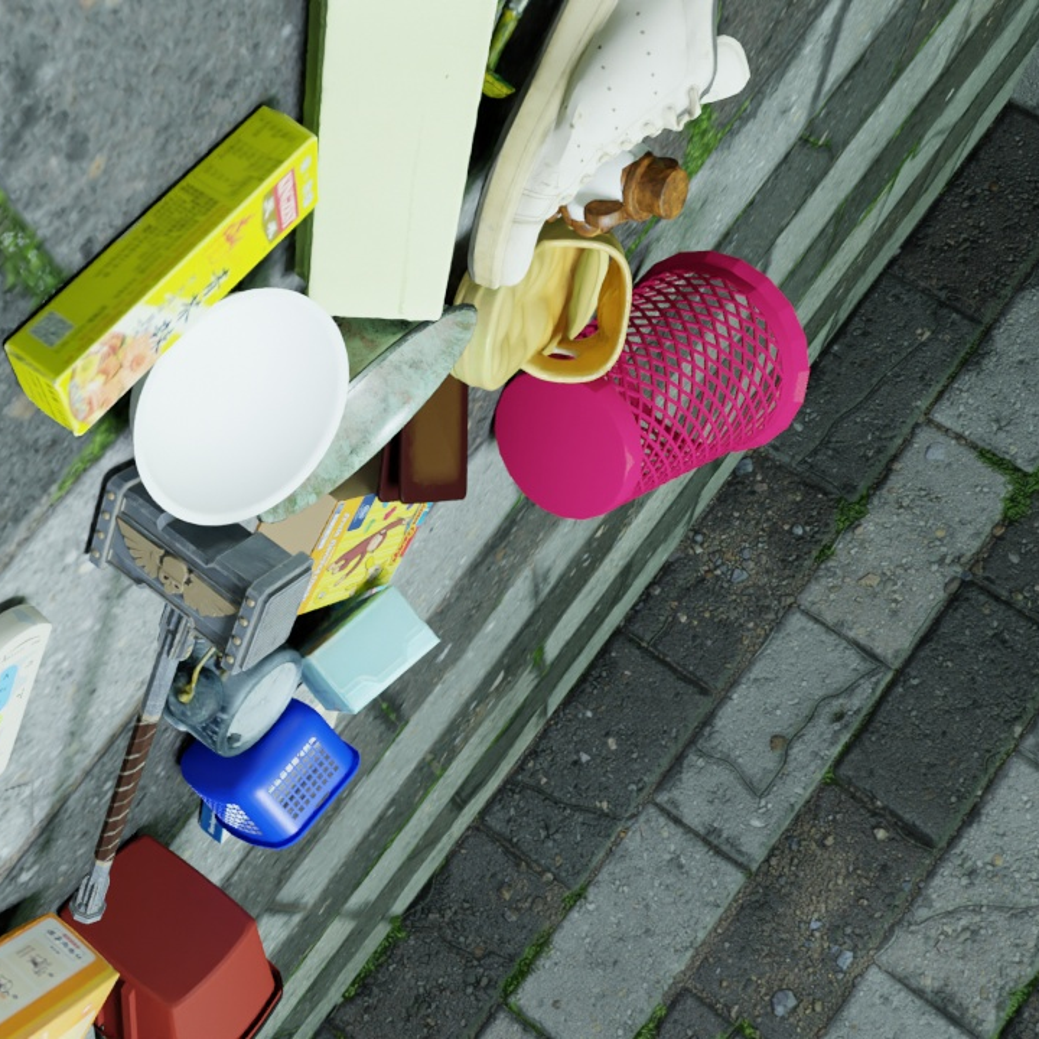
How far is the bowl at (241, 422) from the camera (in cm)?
58.5
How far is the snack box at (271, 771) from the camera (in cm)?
106.9
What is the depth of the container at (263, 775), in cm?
90.7
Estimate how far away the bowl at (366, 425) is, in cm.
69.3
